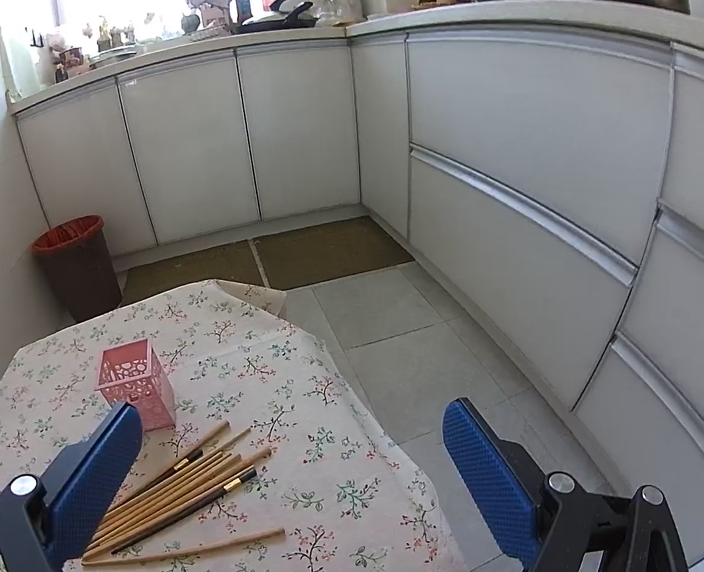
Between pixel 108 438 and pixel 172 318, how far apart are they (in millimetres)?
579

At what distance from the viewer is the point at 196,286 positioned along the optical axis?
671mm

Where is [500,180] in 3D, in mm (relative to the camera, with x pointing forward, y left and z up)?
(711, -311, 215)

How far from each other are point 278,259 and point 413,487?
102.2cm

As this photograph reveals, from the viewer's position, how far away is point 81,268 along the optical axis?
36.23 inches

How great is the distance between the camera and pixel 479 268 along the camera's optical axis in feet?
2.83

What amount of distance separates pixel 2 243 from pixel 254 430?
37.50 inches

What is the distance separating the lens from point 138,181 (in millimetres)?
1107

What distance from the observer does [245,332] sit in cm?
58.9

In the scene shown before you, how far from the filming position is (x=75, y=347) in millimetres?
535

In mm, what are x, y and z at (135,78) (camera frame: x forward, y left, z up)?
(921, 661, 683)

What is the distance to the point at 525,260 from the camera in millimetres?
700

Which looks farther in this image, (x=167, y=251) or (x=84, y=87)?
(x=167, y=251)

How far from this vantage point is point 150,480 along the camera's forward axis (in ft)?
1.15

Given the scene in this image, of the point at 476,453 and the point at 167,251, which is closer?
the point at 476,453

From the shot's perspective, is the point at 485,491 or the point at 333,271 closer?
the point at 485,491

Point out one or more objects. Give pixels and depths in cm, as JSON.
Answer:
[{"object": "small table", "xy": [361, 447], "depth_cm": 40.7}, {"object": "holder", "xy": [136, 380], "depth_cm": 36.8}]

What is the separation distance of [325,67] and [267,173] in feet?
1.45
